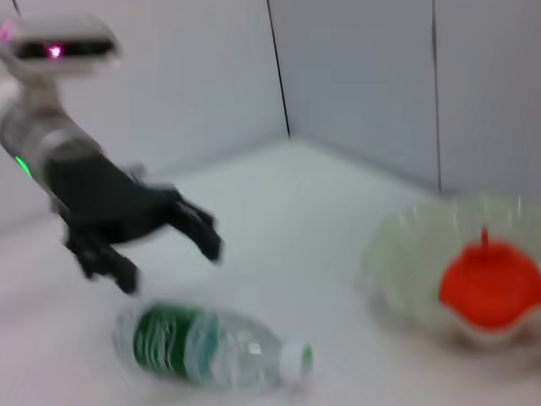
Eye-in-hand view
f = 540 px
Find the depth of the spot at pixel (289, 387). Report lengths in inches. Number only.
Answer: 18.0
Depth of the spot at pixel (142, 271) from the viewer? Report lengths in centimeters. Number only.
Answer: 68.1
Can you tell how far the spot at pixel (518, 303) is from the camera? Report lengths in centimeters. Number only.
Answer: 43.0
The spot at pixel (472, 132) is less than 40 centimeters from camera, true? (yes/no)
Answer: No
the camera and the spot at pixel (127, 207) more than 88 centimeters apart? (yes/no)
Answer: No
